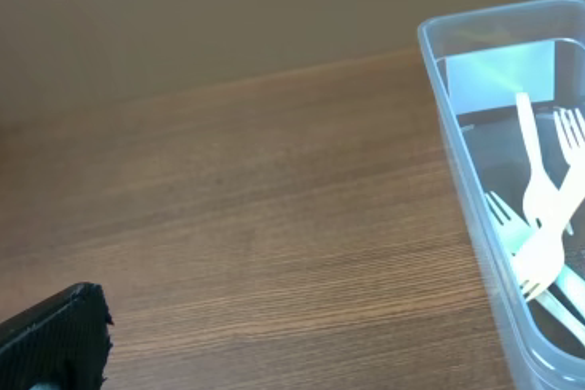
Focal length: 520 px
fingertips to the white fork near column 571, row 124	365 mm
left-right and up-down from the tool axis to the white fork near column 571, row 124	171 mm to the right, 110 mm down
